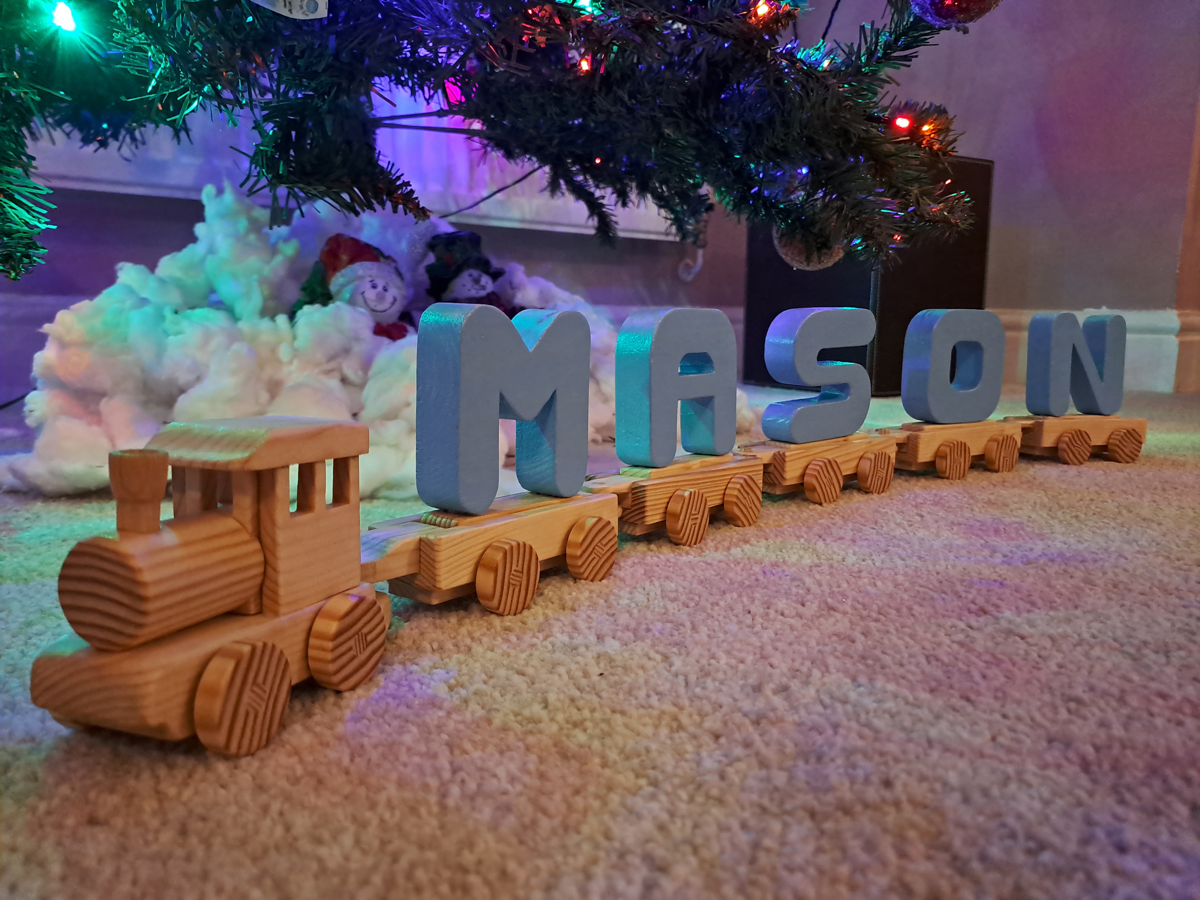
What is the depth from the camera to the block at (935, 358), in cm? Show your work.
Edges: (952, 309), (952, 423)
Actual size across the view ≈ 8.9 cm
Size in the image = 423 − 309 = 114 px
Focal length ≈ 870 px
Depth = focal length × actual size / size in the image = 870 × 8.9 / 114 = 67.9 cm
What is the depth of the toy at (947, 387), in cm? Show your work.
Edges: (952, 308), (952, 423)
Actual size across the view ≈ 9.0 cm
Size in the image = 423 − 308 = 115 px
Depth = focal length × actual size / size in the image = 870 × 9.0 / 115 = 68.1 cm
